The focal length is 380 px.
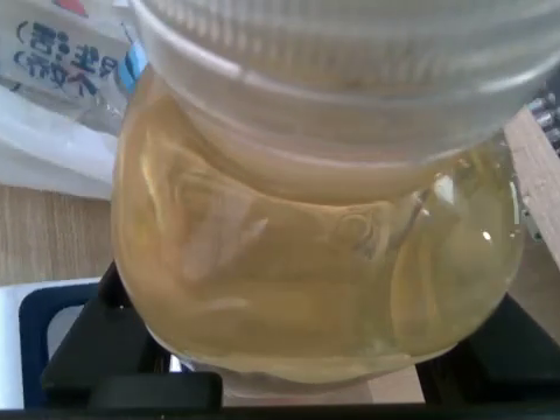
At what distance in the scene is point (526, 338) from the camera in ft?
0.25

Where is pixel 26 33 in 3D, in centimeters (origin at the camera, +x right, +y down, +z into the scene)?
(-21.2, -14.8, 29.8)

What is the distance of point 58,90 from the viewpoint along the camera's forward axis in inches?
12.03

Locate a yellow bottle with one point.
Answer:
[317,268]

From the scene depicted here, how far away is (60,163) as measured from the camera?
21.8 cm

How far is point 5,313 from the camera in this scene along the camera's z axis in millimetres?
175

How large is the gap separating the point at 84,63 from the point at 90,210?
0.480ft

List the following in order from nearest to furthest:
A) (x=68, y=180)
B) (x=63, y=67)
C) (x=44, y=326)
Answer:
(x=44, y=326) → (x=68, y=180) → (x=63, y=67)

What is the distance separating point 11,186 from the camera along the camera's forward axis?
24.5 centimetres

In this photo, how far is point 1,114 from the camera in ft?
0.61

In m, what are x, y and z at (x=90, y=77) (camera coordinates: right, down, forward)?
(-0.175, -0.123, 0.337)

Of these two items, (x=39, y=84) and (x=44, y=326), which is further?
(x=39, y=84)

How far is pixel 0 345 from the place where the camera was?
17.0 cm

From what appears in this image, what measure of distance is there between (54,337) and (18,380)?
24mm

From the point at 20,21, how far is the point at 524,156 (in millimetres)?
381

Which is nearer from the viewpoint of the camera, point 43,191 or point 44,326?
point 44,326

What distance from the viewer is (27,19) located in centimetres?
29.9

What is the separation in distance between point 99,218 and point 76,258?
0.134 ft
